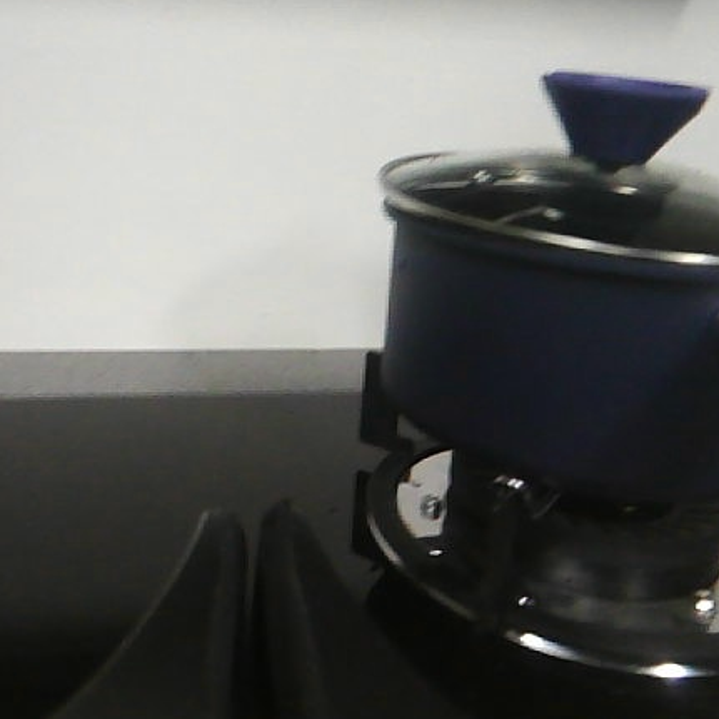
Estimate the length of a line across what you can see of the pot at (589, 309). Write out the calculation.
True size ≈ 14.6 cm
Opposite edges: (583, 74), (583, 492)
Size in the image = 492 - 74 = 418 px
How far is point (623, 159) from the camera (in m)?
0.30
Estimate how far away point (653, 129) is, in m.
0.29
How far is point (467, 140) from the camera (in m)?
0.57
